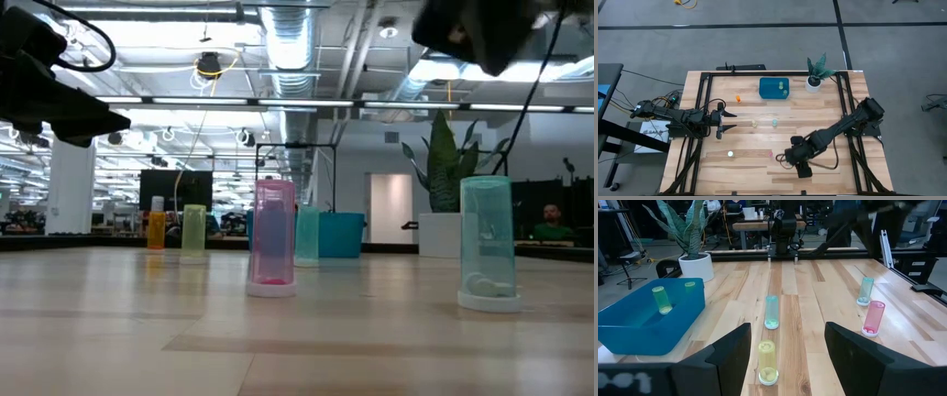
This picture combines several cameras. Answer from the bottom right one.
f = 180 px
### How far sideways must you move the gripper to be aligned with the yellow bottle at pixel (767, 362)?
1.8 cm left.

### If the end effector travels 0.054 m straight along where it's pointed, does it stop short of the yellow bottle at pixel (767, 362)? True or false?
True.

